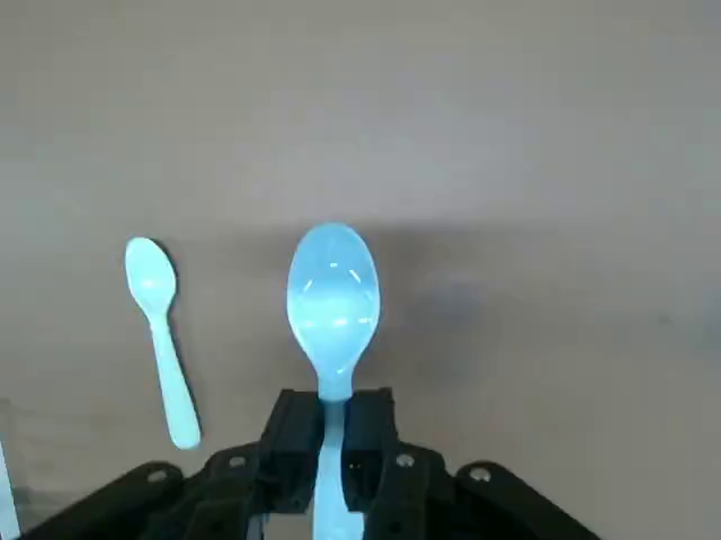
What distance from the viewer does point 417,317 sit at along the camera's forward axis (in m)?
0.306

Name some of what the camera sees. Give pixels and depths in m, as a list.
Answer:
- blue spoon (334, 298): 0.142 m

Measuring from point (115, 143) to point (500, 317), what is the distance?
0.290 metres

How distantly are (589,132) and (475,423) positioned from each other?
21.6 cm

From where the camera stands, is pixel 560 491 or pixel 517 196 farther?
pixel 560 491

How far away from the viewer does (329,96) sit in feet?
0.935

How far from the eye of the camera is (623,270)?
0.979ft

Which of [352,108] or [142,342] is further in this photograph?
[142,342]

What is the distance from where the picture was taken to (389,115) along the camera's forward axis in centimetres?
28.6

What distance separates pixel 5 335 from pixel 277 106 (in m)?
0.259

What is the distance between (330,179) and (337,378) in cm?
18.1

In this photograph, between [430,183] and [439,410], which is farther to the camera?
[439,410]

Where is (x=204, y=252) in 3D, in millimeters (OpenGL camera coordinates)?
(-111, 15, -303)

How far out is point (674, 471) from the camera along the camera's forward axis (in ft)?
1.050

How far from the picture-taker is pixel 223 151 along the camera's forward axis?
0.292 m

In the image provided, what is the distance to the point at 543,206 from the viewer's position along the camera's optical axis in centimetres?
29.3

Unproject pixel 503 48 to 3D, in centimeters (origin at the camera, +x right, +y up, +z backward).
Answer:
(8.9, 14.6, -27.8)

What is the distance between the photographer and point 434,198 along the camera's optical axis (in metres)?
0.294
